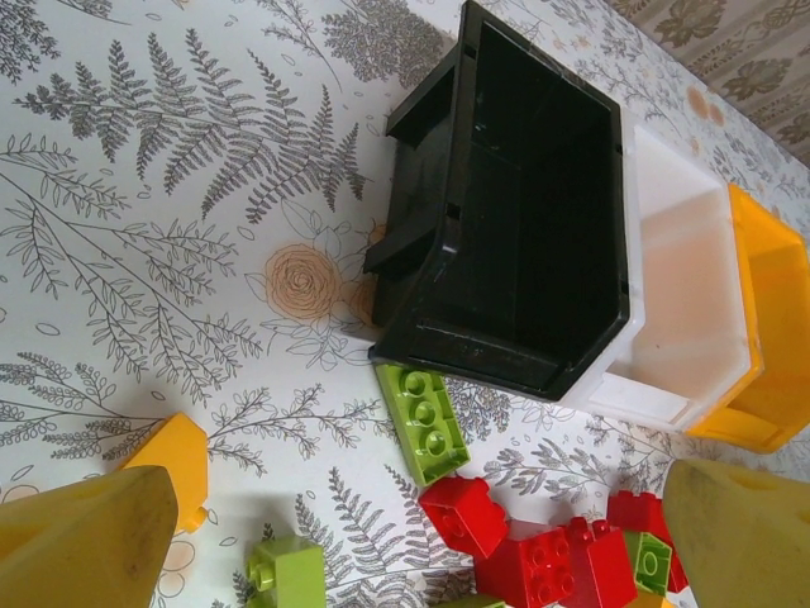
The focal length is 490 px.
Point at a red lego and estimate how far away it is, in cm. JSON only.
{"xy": [471, 525], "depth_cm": 23.0}
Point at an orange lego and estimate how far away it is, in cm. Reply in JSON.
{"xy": [179, 446], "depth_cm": 17.5}
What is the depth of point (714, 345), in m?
0.33
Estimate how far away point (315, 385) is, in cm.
23.9
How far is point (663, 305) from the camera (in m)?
0.36
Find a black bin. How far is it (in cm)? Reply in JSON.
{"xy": [499, 262], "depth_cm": 32.1}
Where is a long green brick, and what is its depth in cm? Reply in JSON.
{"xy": [434, 450], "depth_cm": 25.6}
